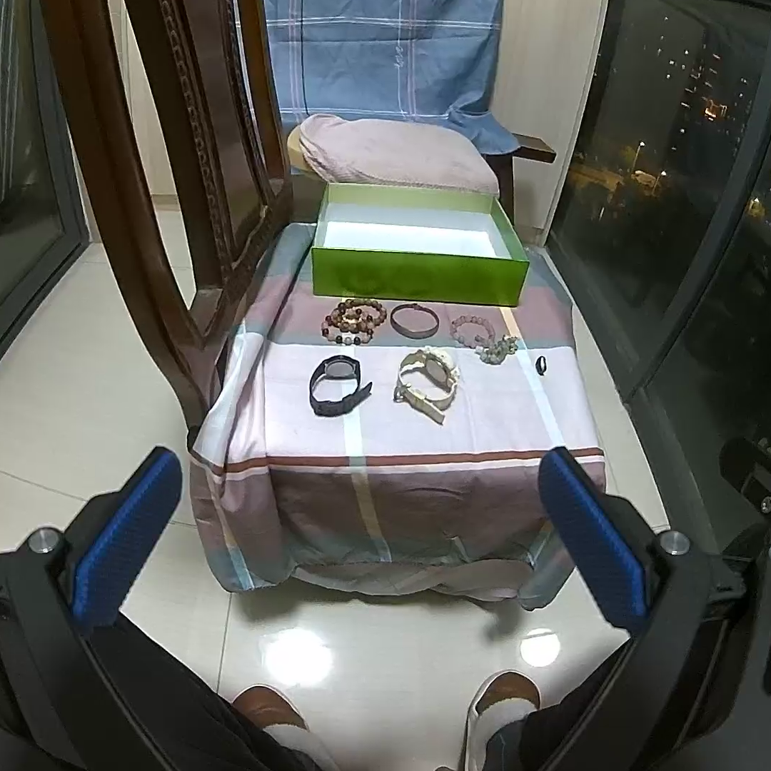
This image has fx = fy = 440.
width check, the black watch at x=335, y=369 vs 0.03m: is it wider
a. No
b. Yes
b. Yes
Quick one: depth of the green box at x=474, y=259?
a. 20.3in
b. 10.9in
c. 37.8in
a. 20.3in
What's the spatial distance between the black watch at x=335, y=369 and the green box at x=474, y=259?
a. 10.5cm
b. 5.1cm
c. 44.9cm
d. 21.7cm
d. 21.7cm
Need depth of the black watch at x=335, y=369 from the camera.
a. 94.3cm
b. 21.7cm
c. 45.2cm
c. 45.2cm
